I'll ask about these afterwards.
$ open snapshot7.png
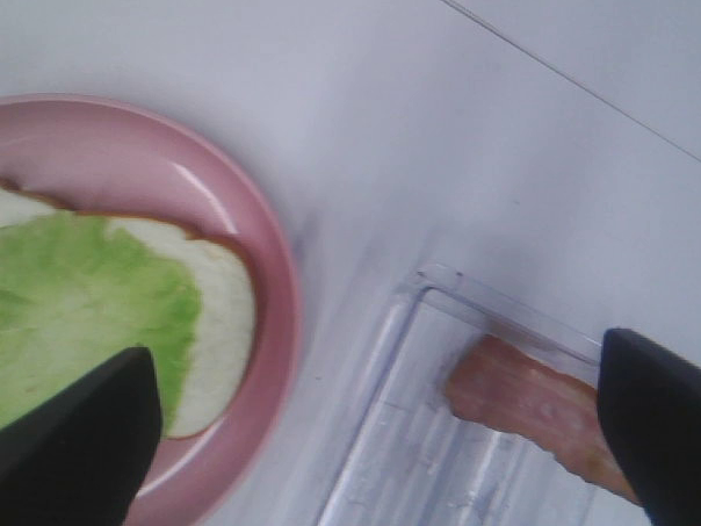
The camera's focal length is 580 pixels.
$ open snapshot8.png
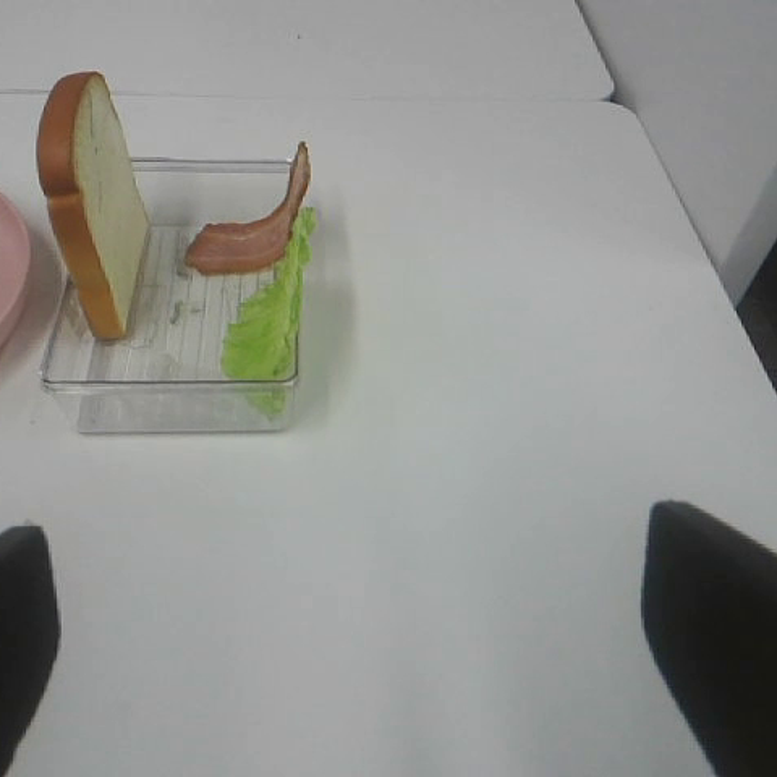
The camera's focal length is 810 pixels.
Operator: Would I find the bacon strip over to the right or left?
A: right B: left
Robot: B
